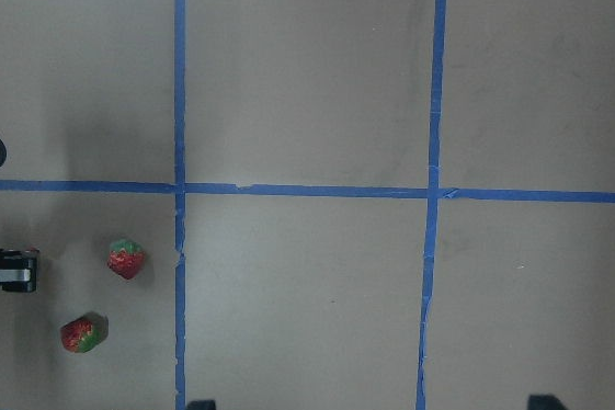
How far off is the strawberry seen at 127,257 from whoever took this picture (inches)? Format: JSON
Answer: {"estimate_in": 18.5}
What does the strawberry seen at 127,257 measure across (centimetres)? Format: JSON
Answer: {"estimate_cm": 3.0}
